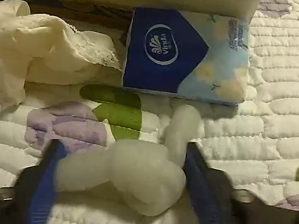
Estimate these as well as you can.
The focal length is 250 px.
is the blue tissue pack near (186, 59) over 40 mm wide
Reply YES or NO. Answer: YES
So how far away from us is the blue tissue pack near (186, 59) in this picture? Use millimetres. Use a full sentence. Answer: The image puts the blue tissue pack near (186, 59) at a depth of 138 mm.
